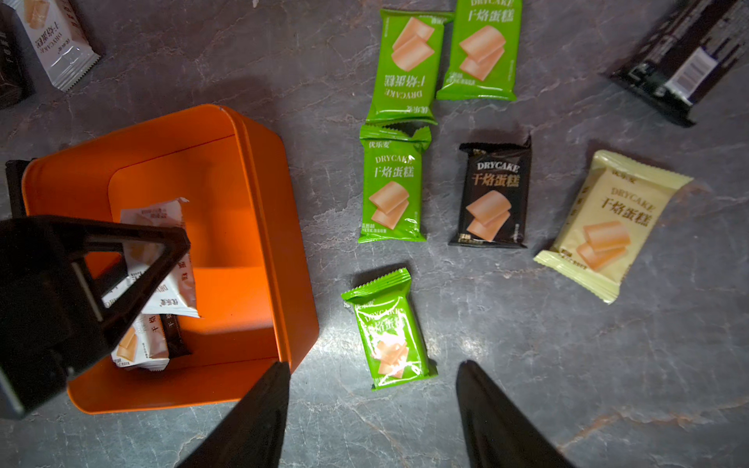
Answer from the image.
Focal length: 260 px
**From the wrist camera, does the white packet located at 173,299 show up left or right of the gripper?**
Left.

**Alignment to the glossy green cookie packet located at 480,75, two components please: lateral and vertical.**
Right 2.9 in / up 3.7 in.

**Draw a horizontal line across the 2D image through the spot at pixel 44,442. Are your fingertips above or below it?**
Above.

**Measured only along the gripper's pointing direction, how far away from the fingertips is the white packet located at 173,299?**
Roughly 3.4 in.

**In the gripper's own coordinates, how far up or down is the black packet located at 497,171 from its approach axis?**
Up 1.6 in.

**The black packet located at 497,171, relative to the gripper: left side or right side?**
Right.

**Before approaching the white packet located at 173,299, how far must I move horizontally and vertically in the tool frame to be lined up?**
Left 5.7 in / down 1.6 in.

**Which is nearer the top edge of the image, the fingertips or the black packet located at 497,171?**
The black packet located at 497,171.

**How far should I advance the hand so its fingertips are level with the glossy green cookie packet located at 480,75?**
Roughly 5.6 in.

